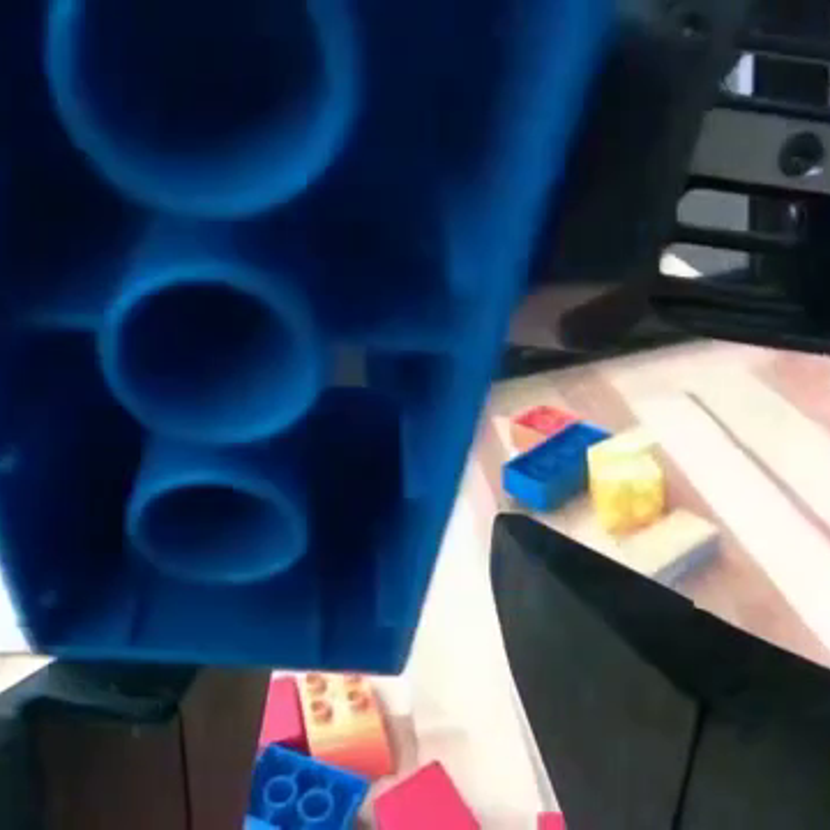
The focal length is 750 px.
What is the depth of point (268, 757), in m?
0.30
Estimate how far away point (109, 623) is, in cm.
6.6
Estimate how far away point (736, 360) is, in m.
0.53
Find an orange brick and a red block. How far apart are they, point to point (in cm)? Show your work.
Orange brick: pixel (340, 704), depth ≈ 32.0 cm
Red block: pixel (284, 729), depth ≈ 31.4 cm
Gap in the image plane ≈ 2.5 cm
Depth gap = 32.0 - 31.4 = 0.6 cm
Straight-line distance = √(gap in the image plane² + depth gap²) = √(2.5² + 0.6²) = 2.6 cm
